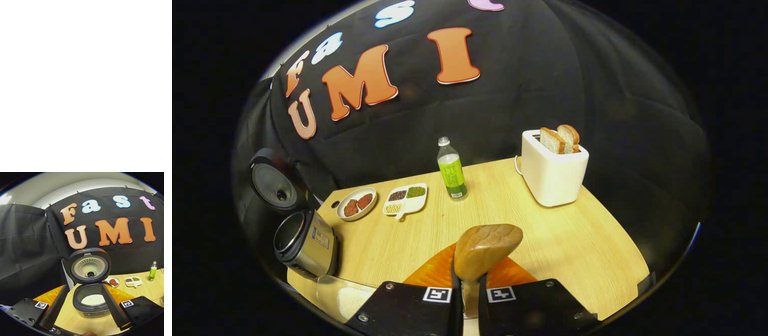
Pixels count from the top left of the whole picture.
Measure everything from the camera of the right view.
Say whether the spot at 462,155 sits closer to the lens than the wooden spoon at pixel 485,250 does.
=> no
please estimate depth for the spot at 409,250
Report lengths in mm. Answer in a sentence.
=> In this image, the depth of the spot at 409,250 is roughly 327 millimetres.
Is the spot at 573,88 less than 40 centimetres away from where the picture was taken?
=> no
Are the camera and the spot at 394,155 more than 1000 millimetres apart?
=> no
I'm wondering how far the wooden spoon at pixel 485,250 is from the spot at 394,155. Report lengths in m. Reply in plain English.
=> Straight-line distance, the spot at 394,155 to the wooden spoon at pixel 485,250: 0.685 metres.
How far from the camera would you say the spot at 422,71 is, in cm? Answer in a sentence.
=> The spot at 422,71 is at a depth of 49.4 centimetres.
